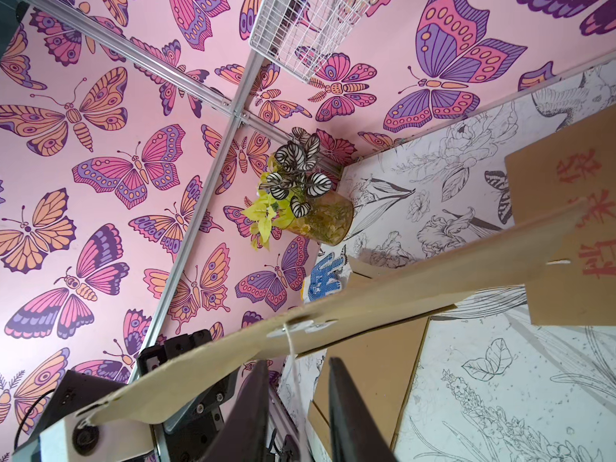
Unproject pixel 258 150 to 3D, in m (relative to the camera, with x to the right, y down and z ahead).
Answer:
(-0.166, -0.251, 0.853)

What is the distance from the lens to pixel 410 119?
2.001 ft

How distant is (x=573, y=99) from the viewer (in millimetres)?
364

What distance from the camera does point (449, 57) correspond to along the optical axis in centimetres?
44.0

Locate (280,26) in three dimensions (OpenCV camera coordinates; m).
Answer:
(-0.051, -0.356, 0.476)

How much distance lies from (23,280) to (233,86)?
2.298 feet

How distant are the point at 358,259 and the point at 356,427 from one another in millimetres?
604

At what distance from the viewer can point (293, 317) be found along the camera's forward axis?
124 millimetres

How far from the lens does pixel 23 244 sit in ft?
1.989

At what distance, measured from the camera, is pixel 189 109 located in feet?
2.495

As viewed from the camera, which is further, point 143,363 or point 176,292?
point 176,292

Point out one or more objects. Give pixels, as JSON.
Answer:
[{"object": "white tie string", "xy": [290, 343]}]

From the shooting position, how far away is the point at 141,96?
70.8cm

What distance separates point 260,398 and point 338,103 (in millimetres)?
668

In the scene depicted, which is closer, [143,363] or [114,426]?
[114,426]

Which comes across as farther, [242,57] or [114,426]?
[242,57]

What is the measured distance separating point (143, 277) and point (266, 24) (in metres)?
0.660

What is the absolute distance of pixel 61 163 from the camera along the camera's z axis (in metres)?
0.636
